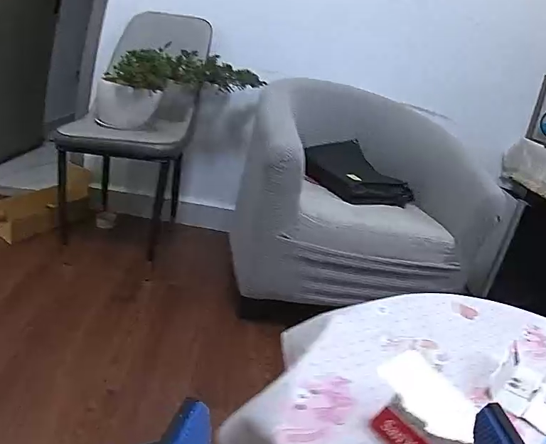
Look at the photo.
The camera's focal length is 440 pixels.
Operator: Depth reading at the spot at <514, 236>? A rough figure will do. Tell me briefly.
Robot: 148cm.
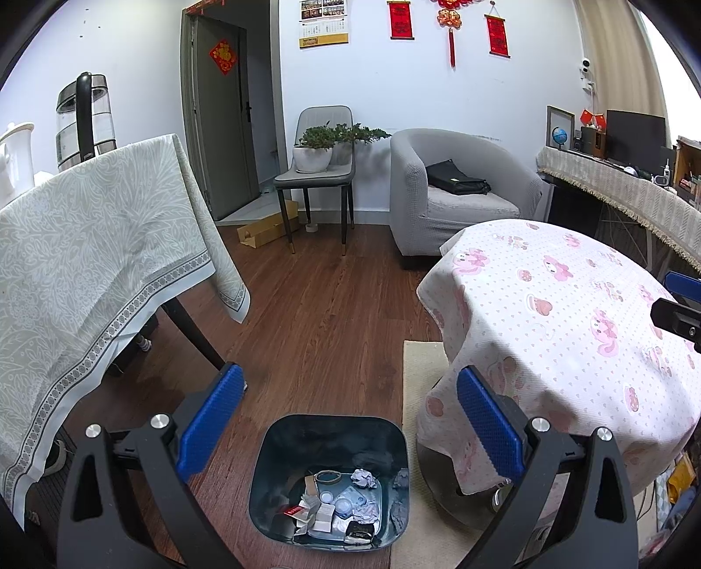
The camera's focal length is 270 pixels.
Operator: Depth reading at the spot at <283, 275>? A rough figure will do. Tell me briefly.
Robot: 131cm.
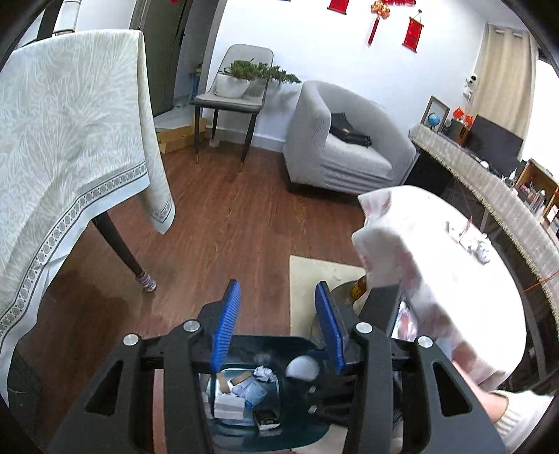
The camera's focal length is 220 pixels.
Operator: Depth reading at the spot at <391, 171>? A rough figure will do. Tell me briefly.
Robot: 114cm.
